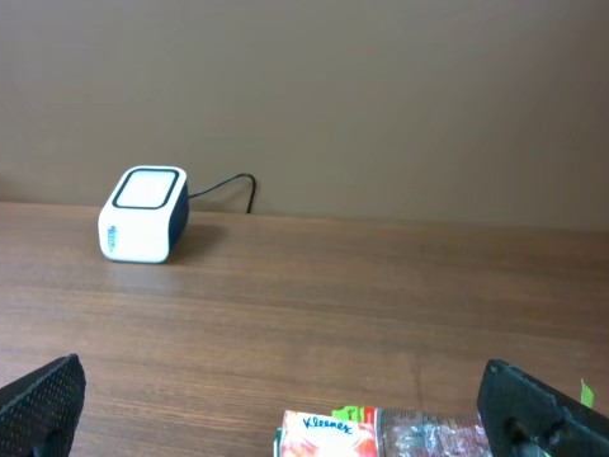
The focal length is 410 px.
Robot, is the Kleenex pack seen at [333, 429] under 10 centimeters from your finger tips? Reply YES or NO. NO
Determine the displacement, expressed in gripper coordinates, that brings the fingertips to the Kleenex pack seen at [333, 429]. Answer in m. It's 0.029 meters right, 0.134 meters down and 0.096 meters forward in the gripper's frame.
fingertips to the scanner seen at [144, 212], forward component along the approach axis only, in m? Something like 0.389 meters.
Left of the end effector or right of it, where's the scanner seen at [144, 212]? Hmm, left.
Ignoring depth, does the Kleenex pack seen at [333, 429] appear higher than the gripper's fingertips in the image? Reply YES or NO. NO.
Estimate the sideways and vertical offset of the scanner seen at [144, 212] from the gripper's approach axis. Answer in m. The alignment correction needed for the scanner seen at [144, 212] in the end effector's frame is 0.170 meters left and 0.120 meters down.
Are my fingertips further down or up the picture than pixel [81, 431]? In the picture, the fingertips appear further up.
